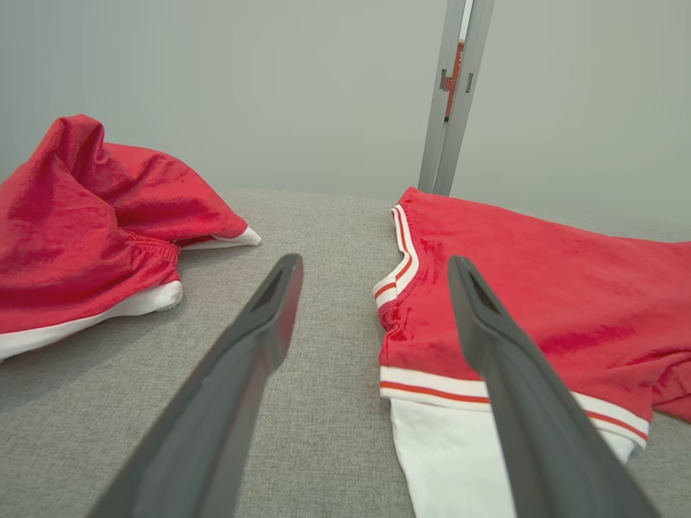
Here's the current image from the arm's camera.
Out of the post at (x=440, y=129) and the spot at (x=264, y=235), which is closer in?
The spot at (x=264, y=235)

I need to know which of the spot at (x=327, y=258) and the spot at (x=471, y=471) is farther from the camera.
The spot at (x=327, y=258)

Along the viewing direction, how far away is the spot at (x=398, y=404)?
0.199 metres

